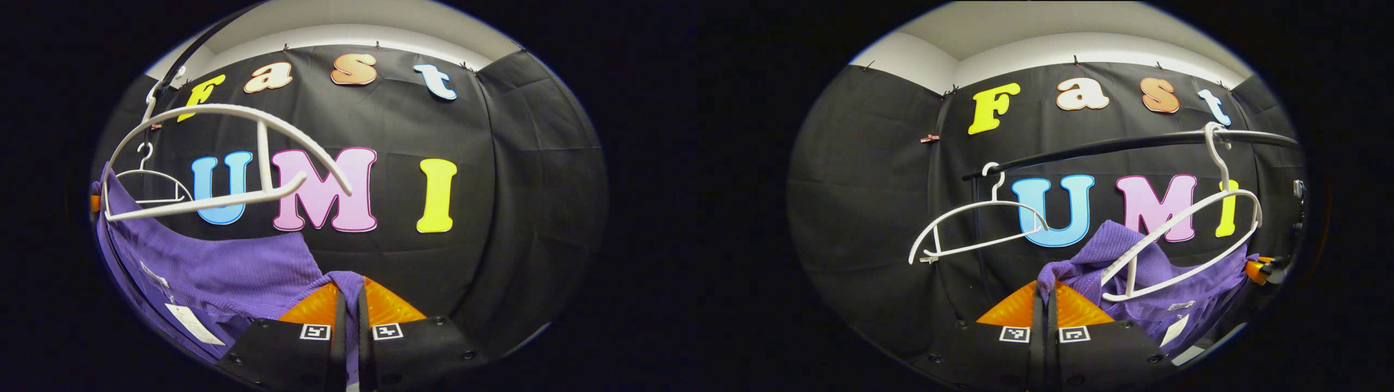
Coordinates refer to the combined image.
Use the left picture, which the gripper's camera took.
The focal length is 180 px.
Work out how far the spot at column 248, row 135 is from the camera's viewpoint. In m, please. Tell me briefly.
Roughly 0.510 m from the viewpoint.
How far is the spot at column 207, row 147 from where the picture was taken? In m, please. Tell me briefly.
That's 0.495 m.
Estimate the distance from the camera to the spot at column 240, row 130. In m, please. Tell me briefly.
It's about 0.507 m away.
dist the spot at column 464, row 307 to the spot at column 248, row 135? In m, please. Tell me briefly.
About 1.323 m.
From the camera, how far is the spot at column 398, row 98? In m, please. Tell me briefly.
0.535 m or so.
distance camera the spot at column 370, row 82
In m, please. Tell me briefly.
0.529 m, roughly.
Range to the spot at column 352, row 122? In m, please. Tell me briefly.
0.531 m or so.
